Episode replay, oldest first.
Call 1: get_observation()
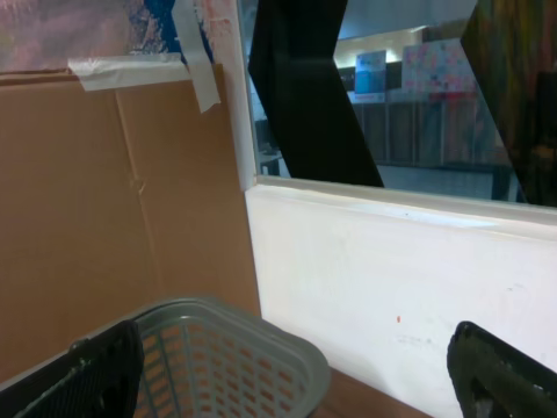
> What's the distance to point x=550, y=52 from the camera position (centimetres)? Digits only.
40.8
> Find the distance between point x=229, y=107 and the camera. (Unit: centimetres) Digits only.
73.2
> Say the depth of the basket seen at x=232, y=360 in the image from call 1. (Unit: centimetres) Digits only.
49.6
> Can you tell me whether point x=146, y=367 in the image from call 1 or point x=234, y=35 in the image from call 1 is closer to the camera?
point x=146, y=367 in the image from call 1
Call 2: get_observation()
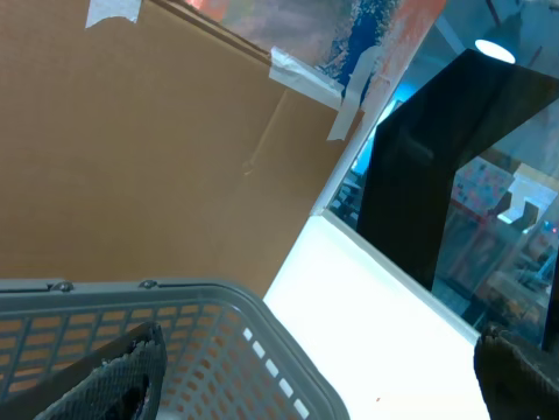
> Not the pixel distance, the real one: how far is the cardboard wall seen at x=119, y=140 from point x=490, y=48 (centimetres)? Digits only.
65.6
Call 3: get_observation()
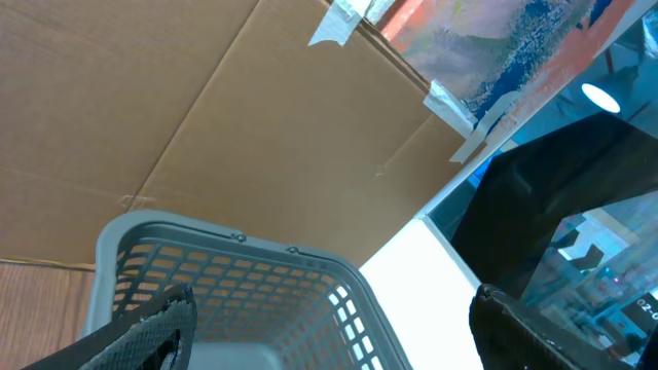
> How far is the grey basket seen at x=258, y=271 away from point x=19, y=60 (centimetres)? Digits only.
38.3
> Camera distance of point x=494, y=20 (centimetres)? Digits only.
55.1
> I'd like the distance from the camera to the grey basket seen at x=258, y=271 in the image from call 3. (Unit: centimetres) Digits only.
51.8
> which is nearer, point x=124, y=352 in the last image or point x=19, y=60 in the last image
point x=124, y=352 in the last image
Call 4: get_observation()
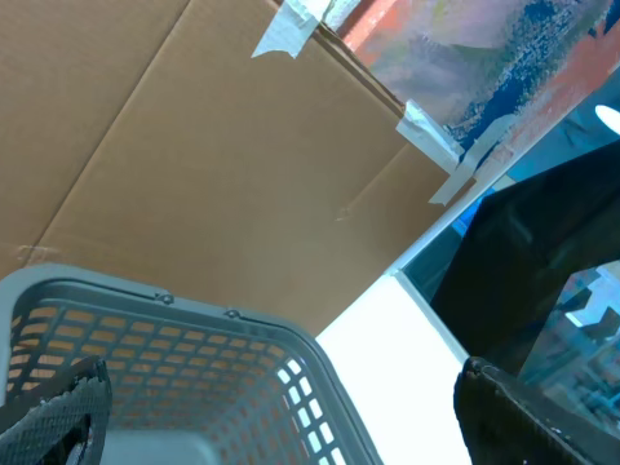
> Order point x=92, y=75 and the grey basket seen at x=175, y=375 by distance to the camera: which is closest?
point x=92, y=75
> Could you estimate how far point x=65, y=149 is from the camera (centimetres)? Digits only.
42.7
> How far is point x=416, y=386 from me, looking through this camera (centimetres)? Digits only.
77.6
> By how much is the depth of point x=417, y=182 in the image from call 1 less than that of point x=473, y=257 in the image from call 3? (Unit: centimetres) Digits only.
19.7
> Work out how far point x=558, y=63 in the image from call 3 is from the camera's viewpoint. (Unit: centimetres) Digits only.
68.4
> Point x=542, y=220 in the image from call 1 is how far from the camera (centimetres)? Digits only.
43.9
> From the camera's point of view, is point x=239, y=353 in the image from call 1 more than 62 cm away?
No.
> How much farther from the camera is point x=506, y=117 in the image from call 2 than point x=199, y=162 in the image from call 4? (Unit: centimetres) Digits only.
12.3
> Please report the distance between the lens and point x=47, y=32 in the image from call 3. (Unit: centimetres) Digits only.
34.4
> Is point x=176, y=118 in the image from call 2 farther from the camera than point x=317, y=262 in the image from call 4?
No.
